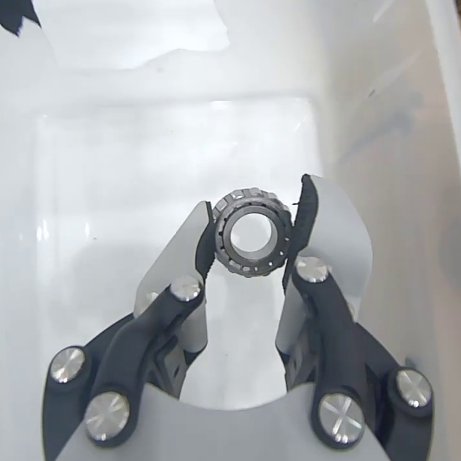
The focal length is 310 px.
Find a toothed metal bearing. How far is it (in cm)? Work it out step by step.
Pixel: (250, 264)
Edge pixels: (250, 188), (255, 276)
Size in pixels = sqrt((255 - 250)^2 + (276 - 188)^2) = 88 px
True size: about 3.4 cm
Distance from the camera = focal length * true size / size in pixels = 310 * 3.4 / 88 = 12.0 cm
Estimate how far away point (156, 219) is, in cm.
17.8
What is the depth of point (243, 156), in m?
0.187
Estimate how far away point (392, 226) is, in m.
0.136
